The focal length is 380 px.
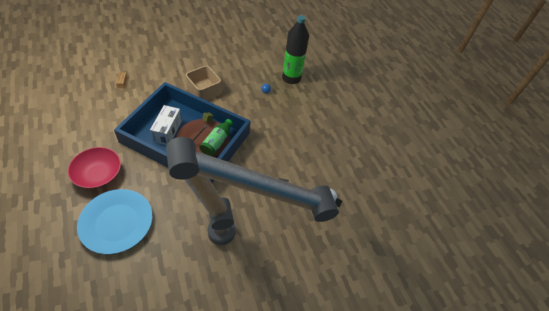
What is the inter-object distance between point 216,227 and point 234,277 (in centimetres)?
17.6

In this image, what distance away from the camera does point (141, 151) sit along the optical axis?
1.40 meters

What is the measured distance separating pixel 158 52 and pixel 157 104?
0.36m

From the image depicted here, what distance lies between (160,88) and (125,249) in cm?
65.8

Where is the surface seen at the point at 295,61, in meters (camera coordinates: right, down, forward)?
(0.089, -0.397, 1.614)

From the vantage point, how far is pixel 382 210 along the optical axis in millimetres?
1364

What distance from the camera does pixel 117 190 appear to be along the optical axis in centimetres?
129.3

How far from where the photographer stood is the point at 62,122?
1.47m

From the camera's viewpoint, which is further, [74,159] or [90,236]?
[74,159]

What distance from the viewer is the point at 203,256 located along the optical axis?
1205mm

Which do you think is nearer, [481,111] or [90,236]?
[90,236]

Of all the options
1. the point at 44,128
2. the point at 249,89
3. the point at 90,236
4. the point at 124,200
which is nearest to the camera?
the point at 90,236

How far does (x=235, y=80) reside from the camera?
170.0 cm

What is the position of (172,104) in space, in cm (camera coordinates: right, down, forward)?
(-42.2, -21.0, 157.4)

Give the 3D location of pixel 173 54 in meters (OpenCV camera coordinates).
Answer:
(-0.470, -0.467, 1.763)

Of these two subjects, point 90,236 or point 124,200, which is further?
point 124,200

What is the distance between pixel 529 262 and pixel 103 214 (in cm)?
144.4

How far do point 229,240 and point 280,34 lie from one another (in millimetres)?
1151

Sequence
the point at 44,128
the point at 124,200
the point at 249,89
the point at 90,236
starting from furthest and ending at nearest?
the point at 249,89 > the point at 44,128 > the point at 124,200 > the point at 90,236

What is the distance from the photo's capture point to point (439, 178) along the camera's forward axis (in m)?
1.47

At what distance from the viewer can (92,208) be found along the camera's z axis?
1.25 meters

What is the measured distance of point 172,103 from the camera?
157.6 centimetres

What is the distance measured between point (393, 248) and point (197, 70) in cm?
104.7
